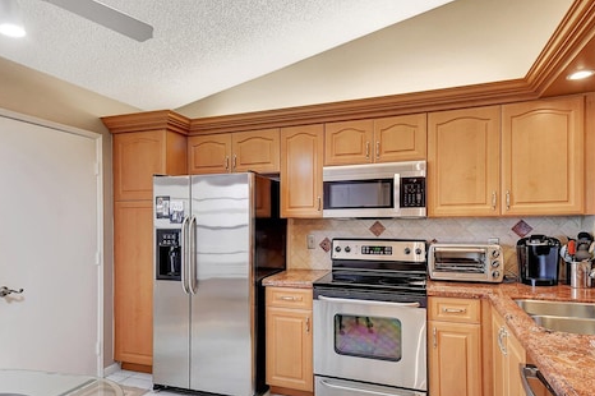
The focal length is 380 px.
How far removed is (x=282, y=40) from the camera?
308 cm

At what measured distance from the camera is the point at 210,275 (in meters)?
2.84

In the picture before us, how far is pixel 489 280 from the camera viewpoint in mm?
2682

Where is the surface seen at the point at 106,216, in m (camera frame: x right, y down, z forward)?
(-1.66, 0.16, 3.26)

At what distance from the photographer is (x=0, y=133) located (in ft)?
7.90

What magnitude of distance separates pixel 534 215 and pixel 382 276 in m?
1.11

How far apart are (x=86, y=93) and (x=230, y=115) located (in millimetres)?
1186

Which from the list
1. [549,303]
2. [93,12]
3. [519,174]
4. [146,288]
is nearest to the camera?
[93,12]

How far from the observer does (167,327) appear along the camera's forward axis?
9.71ft

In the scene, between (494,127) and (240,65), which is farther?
(240,65)

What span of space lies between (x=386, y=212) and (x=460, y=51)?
1456mm

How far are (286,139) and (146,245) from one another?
150 cm

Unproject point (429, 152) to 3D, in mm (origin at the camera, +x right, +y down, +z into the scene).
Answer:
(960, -330, 2840)

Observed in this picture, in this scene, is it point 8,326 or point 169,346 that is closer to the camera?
point 8,326

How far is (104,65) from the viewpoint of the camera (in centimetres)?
280

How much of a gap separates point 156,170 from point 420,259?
2.26 meters

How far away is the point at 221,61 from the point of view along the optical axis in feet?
10.4

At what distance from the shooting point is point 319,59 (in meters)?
3.49

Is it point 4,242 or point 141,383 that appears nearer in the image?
point 4,242

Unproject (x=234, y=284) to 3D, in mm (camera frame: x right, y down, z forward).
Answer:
(-469, 635, 2797)

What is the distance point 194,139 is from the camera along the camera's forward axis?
11.4ft

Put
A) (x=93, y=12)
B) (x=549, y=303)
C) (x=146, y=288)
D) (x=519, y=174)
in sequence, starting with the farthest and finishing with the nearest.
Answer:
(x=146, y=288), (x=519, y=174), (x=549, y=303), (x=93, y=12)

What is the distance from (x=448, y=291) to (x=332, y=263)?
0.99m
